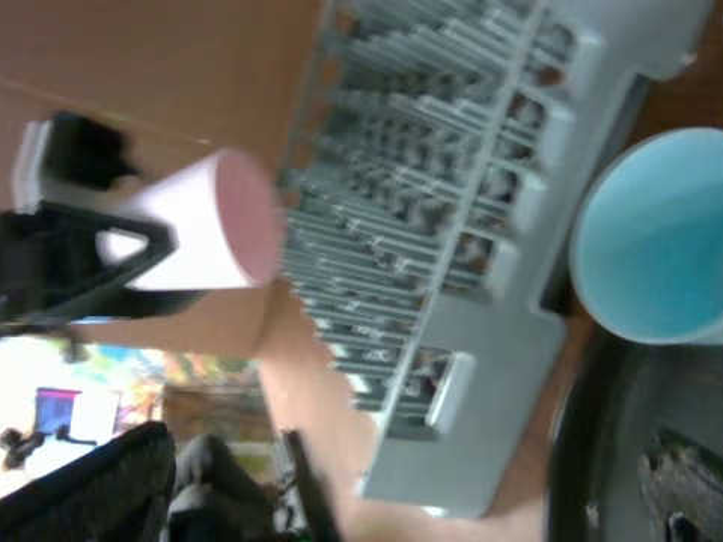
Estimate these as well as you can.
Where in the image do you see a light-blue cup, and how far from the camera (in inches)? (710, 240), 8.4 inches
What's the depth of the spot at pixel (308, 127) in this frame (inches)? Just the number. 27.2
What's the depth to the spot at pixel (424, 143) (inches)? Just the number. 19.8
